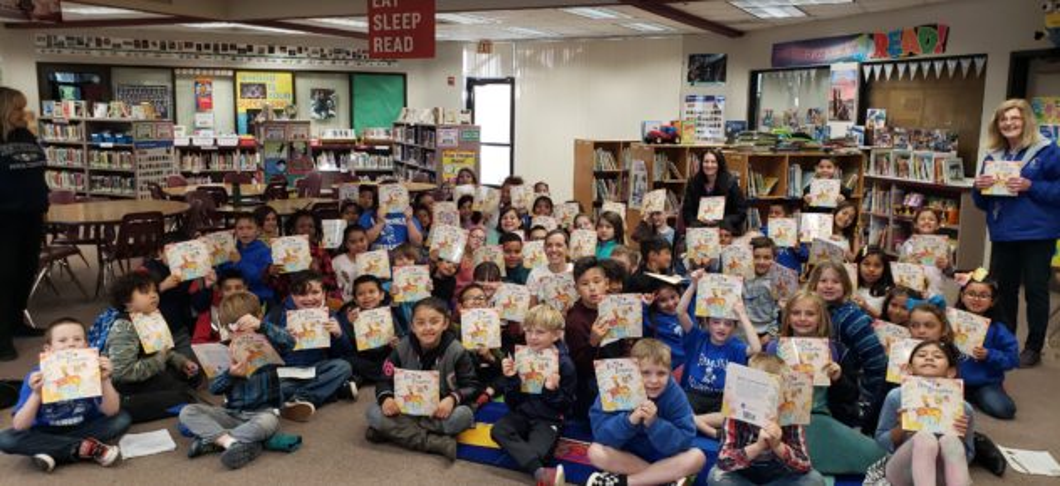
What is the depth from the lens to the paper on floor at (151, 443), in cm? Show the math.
Opposite edges: (119, 448), (174, 440)
Actual span parallel to the image plane ≈ 28.5 cm
Span in the image = √((174 − 119)² + (448 − 440)²) = 56 px
Focal length ≈ 850 px
Distance = focal length × actual span ÷ span in the image = 850 × 28.5 ÷ 56 = 432.6 cm
